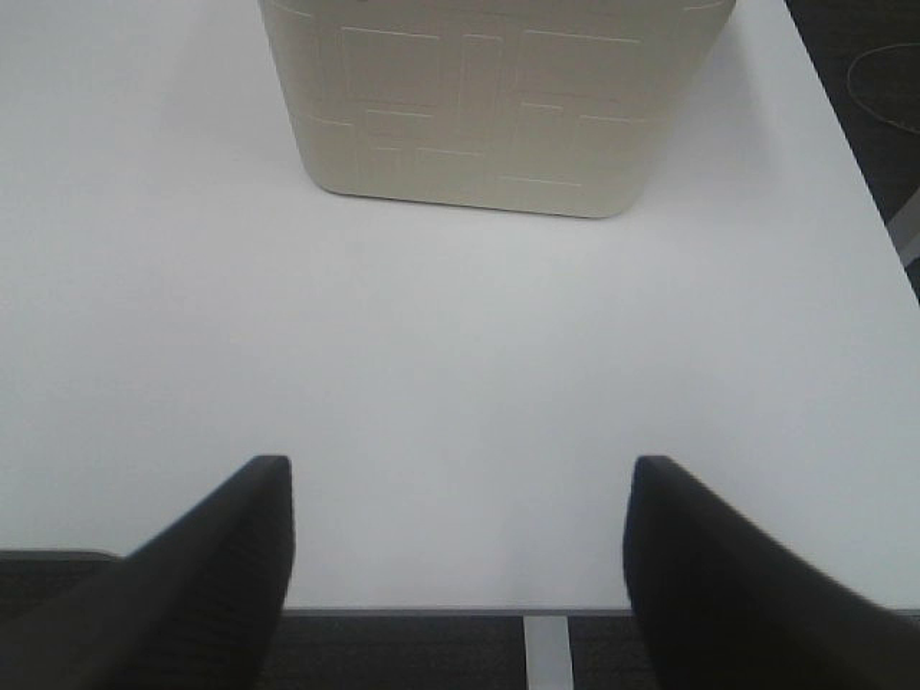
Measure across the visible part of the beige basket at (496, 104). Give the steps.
True size: about 20.3 cm
Opposite edges: (288, 108), (673, 108)
Size in the image = 673 - 288 = 385 px
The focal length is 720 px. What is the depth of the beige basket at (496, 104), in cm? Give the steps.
Distance from the camera = focal length * true size / size in the image = 720 * 20.3 / 385 = 38.0 cm
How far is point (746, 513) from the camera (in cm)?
36.3
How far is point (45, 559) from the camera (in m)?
0.338
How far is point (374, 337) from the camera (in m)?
0.407
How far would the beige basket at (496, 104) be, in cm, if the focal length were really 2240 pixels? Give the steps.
Distance from the camera = focal length * true size / size in the image = 2240 * 20.3 / 385 = 118.1 cm
